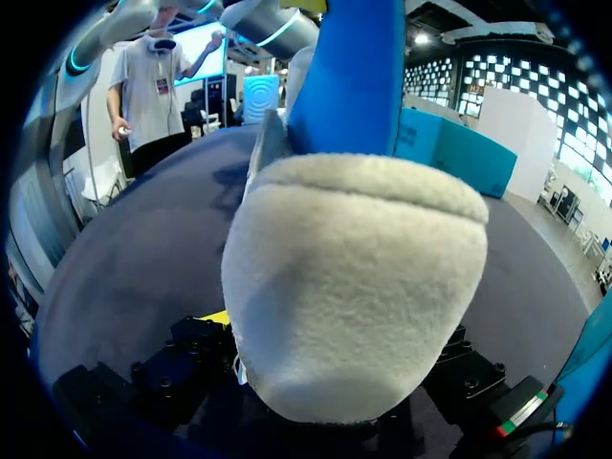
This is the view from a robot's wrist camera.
pixel column 253, row 79 z distance from camera: 215.7 cm
Distance (pixel column 461, row 323, pixel column 263, row 367): 15.8 cm
lens-to-pixel column 268, row 326 distance: 4.4 cm
depth to pixel column 461, row 323: 12.4 cm
